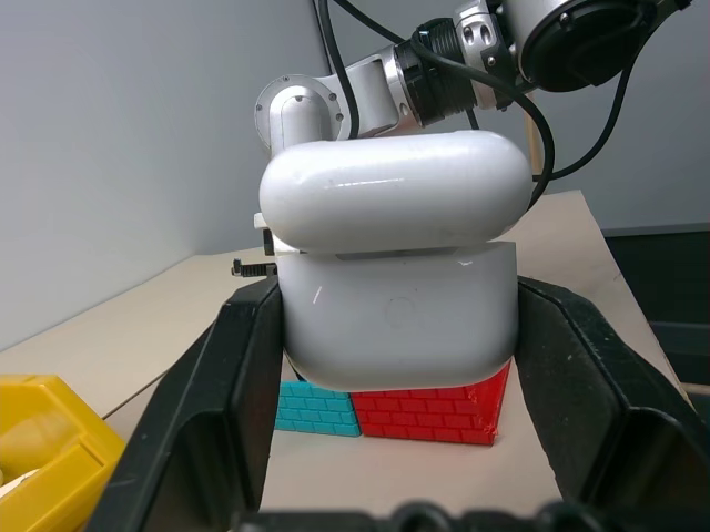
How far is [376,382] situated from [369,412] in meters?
0.151

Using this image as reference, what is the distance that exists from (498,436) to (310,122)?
20.8 centimetres

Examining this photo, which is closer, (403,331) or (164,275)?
(403,331)

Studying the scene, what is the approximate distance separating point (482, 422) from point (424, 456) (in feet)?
0.107

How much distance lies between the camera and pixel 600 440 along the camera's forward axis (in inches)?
2.47

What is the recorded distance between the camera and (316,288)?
8.8cm

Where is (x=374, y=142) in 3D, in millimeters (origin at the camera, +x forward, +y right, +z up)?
(81, 4, 23)

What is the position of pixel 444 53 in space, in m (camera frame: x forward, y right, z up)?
(0.269, 0.055, 0.133)

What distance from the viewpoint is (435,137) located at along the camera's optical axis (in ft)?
0.266

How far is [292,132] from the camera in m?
0.267

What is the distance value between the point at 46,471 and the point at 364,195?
0.223m

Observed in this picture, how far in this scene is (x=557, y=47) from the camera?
0.766ft

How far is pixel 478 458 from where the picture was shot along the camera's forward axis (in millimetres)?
199

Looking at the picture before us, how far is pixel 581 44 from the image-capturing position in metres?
0.233

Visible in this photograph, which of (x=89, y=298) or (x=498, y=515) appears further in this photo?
(x=89, y=298)

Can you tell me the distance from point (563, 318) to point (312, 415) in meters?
0.199

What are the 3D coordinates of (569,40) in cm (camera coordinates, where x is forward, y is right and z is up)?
(23.1, 11.4, 12.2)

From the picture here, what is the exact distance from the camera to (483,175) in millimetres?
76

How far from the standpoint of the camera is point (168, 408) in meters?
0.062

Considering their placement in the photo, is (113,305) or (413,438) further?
(113,305)

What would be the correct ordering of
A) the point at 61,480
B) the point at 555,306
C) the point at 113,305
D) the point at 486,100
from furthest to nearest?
the point at 113,305 > the point at 486,100 > the point at 61,480 > the point at 555,306

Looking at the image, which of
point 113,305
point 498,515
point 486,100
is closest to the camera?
point 498,515

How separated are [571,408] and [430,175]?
4.5 cm
